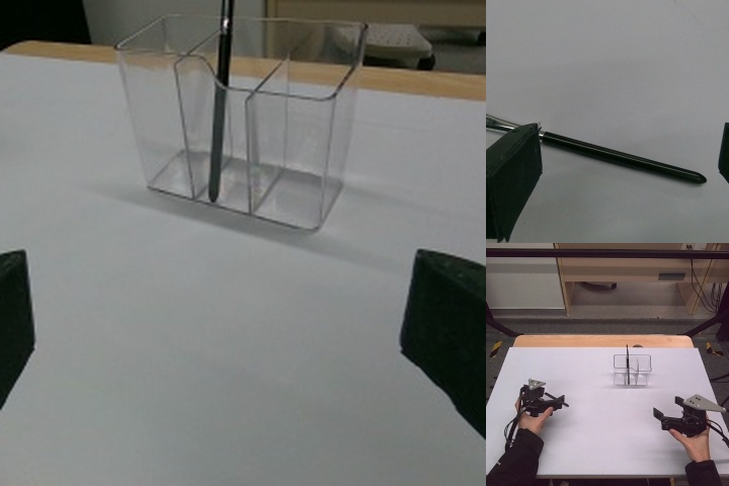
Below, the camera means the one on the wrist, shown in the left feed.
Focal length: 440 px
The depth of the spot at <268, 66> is 275 millimetres.
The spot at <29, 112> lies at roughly 418 millimetres from the camera.
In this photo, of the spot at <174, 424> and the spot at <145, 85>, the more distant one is the spot at <145, 85>.
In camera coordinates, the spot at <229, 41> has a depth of 262 millimetres.
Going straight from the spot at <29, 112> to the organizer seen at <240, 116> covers 287 millimetres.
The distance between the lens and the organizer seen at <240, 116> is 237 millimetres.
